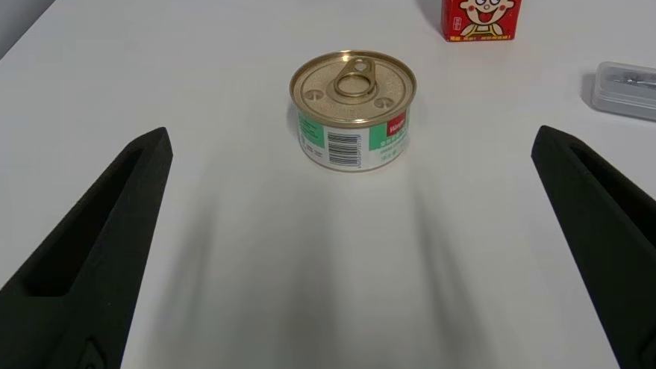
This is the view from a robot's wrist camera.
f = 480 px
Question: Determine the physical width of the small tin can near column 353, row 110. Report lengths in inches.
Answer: ~2 in

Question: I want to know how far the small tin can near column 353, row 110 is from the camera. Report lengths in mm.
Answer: ~240 mm

